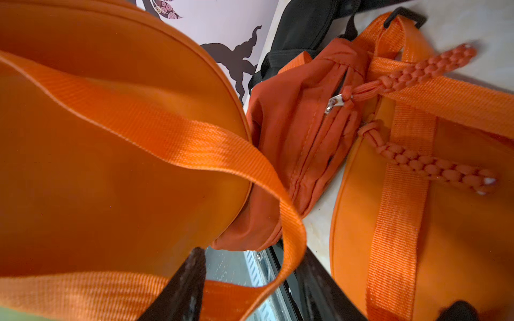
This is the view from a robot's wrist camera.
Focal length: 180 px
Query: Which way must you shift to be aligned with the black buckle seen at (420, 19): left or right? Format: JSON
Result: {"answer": "right"}
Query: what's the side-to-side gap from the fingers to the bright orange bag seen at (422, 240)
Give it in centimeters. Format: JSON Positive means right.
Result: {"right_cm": 11.4}
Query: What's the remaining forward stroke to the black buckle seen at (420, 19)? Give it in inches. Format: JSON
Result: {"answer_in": 5.0}
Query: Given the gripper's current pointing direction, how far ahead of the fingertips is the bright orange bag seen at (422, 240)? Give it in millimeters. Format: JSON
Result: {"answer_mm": 22}
